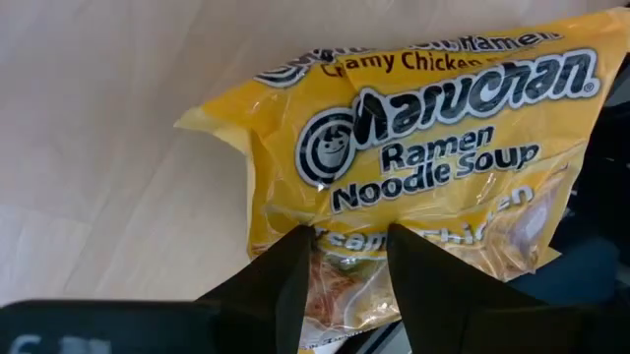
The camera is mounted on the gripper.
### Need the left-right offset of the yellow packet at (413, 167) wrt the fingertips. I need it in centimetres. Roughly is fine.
right by 2

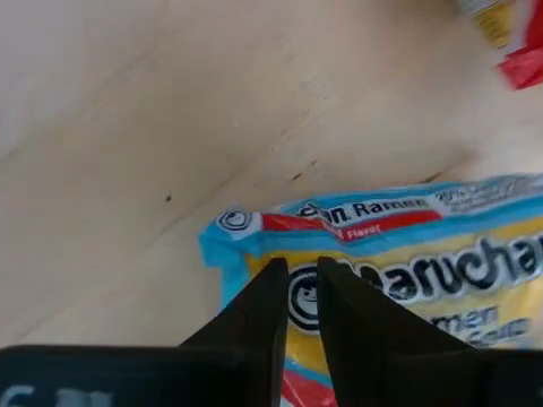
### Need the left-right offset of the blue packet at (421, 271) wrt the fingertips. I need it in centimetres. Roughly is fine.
right by 4

